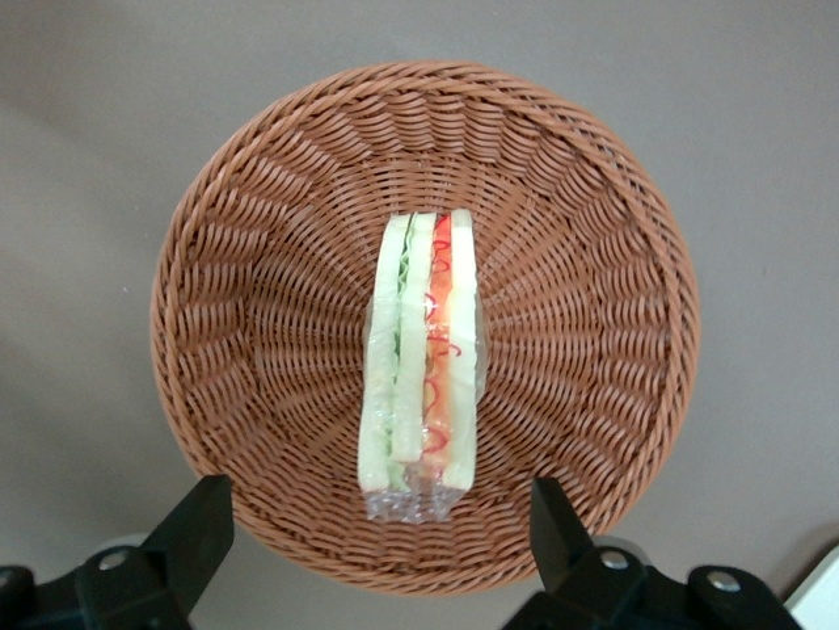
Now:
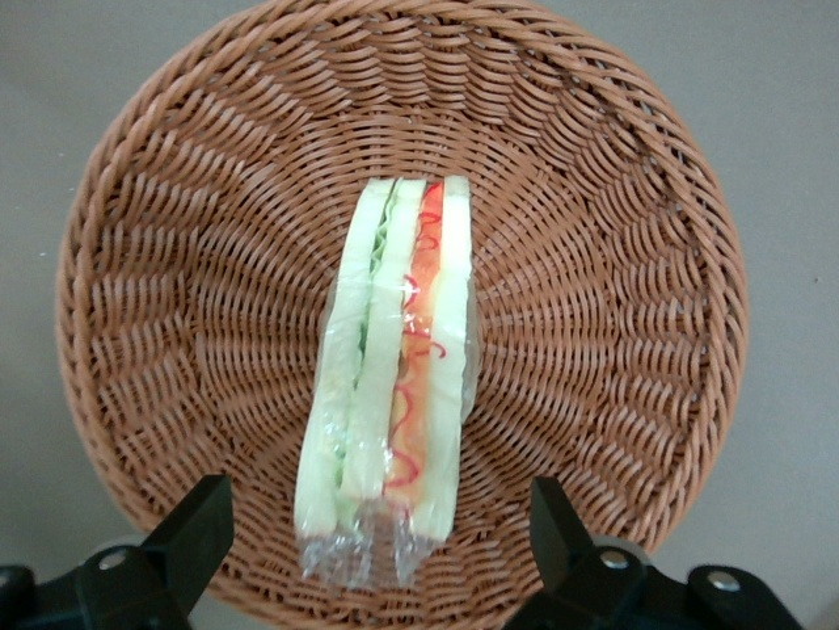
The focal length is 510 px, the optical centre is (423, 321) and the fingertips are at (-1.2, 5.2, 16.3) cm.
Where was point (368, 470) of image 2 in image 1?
[411, 441]
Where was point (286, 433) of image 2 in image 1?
[332, 424]
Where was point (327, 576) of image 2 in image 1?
[386, 516]
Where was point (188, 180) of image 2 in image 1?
[245, 225]
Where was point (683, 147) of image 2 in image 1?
[639, 180]
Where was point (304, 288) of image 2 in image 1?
[342, 304]
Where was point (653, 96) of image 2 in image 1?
[612, 142]
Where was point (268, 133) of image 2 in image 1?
[305, 181]
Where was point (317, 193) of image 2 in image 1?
[348, 227]
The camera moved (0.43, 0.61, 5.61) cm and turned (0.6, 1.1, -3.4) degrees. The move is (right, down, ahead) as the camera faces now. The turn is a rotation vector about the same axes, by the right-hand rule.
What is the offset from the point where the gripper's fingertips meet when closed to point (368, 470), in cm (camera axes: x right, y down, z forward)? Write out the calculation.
Same point in image 1: (411, 441)
Lens distortion: small
Without the rotation = (411, 441) rotated by (-0.6, -1.1, 3.4) degrees = (394, 446)
Parallax in x = 394 - 368 = 26 px
Pixels from centre = 394 - 423 = -29 px
Depth = (focal length * move right - pixels from centre * move ahead) / parallax = (510 * 0.43 - (-29) * 5.61) / 26 = (219.3 - (-162.69)) / 26 = 381.99 / 26 = 14.7 cm
Right of the camera = (x - centre x) * depth / focal length = (368 - 423) * 14.7 / 510 = -1.6 cm
Down from the camera = (y - centre y) * depth / focal length = (470 - 321) * 14.7 / 510 = 4.3 cm
Offset = (right, down, depth) - fingertips = (-1.6, 4.3, 14.7) - (-1.2, 5.2, 16.3) = (-0.4, -0.9, -1.6) cm
Is that point where the fingertips would close? maybe
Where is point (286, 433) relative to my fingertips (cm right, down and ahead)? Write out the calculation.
Same point in image 1: (332, 424)
Lens distortion: small
Without the rotation = (332, 424) rotated by (-0.6, -1.1, 3.4) degrees = (316, 424)
Parallax in x = 316 - 286 = 30 px
Pixels from centre = 316 - 423 = -107 px
Depth = (focal length * move right - pixels from centre * move ahead) / parallax = (510 * 0.43 - (-107) * 5.61) / 30 = (219.3 - (-600.27)) / 30 = 819.57 / 30 = 27.3 cm
Right of the camera = (x - centre x) * depth / focal length = (286 - 423) * 27.3 / 510 = -7.3 cm
Down from the camera = (y - centre y) * depth / focal length = (433 - 321) * 27.3 / 510 = 6.0 cm
Offset = (right, down, depth) - fingertips = (-7.3, 6.0, 27.3) - (-1.2, 5.2, 16.3) = (-6.1, 0.8, 11.0) cm
Is that point where the fingertips would close? no
